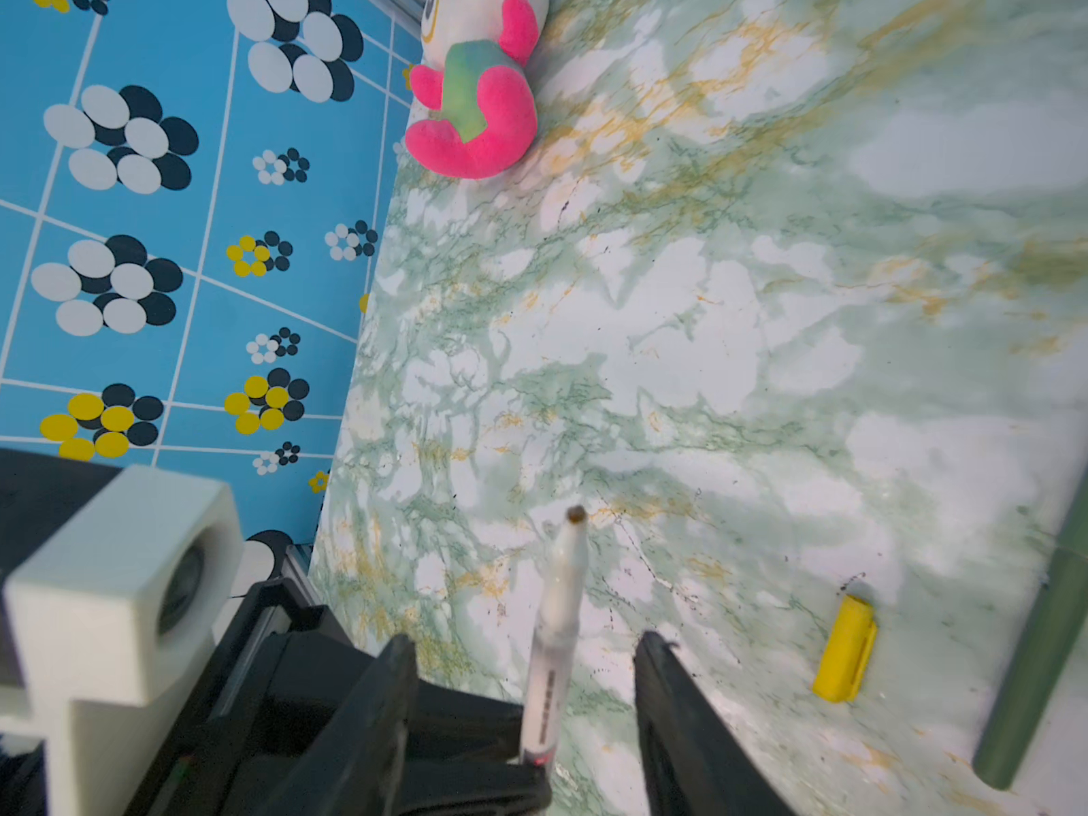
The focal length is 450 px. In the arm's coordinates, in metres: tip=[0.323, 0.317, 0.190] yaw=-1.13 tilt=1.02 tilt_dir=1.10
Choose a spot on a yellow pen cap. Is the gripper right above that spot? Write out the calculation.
Yellow pen cap: pixel (846, 648)
Where the gripper would land: (779, 584)
Gap right in the picture ≈ 0.026 m
Gap up in the picture ≈ -0.021 m
Picture right, in the arm's axes = (cos(yaw), sin(yaw)) = (cos(-1.13), sin(-1.13)) = (0.427, -0.904)
Picture up, in the arm's axes = (-sin(yaw), cos(yaw)) = (0.904, 0.427)
Move = gap right · picture right + gap up · picture up = 0.026 · (0.427, -0.904) + (-0.021) · (0.904, 0.427) = (-0.008, -0.032) m
Goal = tip + move = (0.323, 0.317) + (-0.008, -0.032) = (0.315, 0.285) m
Distance to move = √((-0.008)² + (-0.032)²) = 0.033 m
Lined up (within 0.02 m)? 0.033 ≥ 0.02, so no
